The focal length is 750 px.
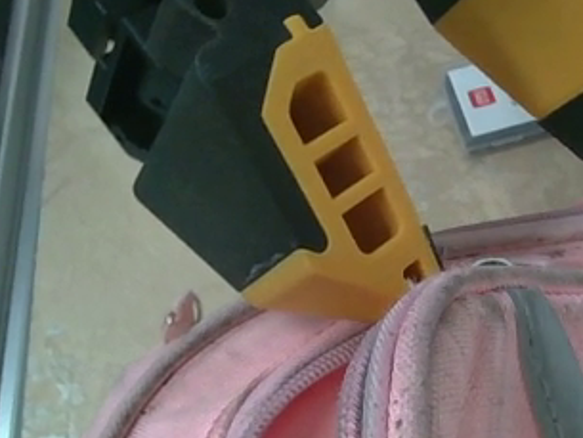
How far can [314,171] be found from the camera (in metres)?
0.13

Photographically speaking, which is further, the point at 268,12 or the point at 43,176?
the point at 43,176

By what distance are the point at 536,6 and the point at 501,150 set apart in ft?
0.63

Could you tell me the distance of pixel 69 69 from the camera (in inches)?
18.58

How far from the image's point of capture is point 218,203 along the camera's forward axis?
132 millimetres

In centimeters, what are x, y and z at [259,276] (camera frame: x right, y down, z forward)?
(-0.5, 1.0, 13.4)

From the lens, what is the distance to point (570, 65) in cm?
16.8

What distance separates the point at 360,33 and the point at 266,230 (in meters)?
0.32

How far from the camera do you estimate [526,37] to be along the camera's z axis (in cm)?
17.3

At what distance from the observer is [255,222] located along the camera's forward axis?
0.13 m

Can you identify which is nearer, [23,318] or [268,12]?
[268,12]

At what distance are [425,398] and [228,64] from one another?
2.46 inches

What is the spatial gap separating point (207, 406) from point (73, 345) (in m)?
0.23

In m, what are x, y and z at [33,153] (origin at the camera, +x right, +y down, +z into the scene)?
(-0.138, -0.035, 0.439)

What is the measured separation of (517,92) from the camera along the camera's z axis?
7.17 inches

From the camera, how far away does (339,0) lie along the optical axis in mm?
446

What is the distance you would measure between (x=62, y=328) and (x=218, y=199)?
25.5 cm

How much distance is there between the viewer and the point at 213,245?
0.14 metres

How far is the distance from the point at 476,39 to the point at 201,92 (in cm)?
9.0

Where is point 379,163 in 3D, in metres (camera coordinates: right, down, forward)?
(0.016, -0.010, 0.131)
